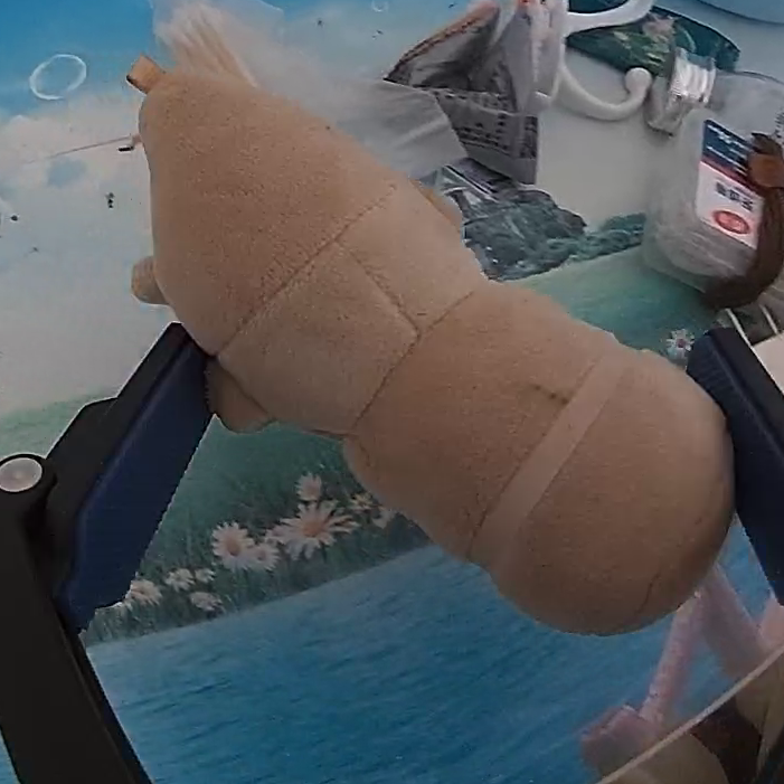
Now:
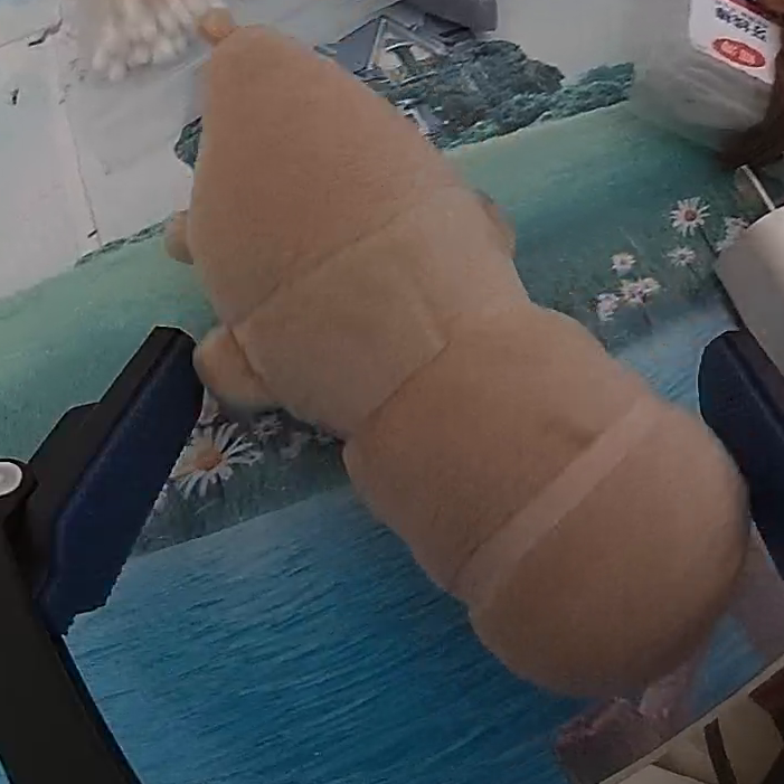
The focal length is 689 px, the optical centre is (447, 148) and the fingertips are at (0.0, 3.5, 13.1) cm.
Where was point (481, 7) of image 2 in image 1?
[525, 164]
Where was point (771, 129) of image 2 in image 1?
[749, 281]
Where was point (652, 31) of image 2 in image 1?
[662, 196]
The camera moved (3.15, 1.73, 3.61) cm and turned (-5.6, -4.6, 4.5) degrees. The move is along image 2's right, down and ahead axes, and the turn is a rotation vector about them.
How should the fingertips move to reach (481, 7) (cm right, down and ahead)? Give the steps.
Same point in image 1: (525, 164)
Lens distortion: small
Without the rotation = (525, 164) rotated by (5.6, 4.6, -4.5) degrees = (580, 88)
Shift in x = 580 - 481 = 99 px
Pixels from centre = 580 - 447 = 133 px
Depth = (focal length × move right - pixels from centre × move ahead) / shift = (689 × 3.15 - 133 × 3.61) / 99 = (2170.35 - 480.13) / 99 = 1690.22 / 99 = 17.1 cm
Right of the camera = (x - centre x) × depth / focal length = (481 - 447) × 17.1 / 689 = 0.8 cm
Down from the camera = (y - centre y) × depth / focal length = (7 - 148) × 17.1 / 689 = -3.5 cm
From the fingertips = (right, down, depth) - fingertips = (0.8, -3.5, 17.1) - (0.0, 3.5, 13.1) = (0.8, -7.0, 4.0) cm
Between the fingers? no
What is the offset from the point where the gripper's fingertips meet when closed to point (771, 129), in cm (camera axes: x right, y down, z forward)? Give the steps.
Same point in image 1: (749, 281)
Lens distortion: too large to triangulate
Estimated depth ≈ 13.9 cm
Right of the camera ≈ 7.1 cm
Down from the camera ≈ -0.4 cm
From the fingertips = (right, down, depth) - fingertips = (7.1, -0.4, 13.9) - (0.0, 3.5, 13.1) = (7.1, -3.9, 0.8) cm
Between the fingers? no
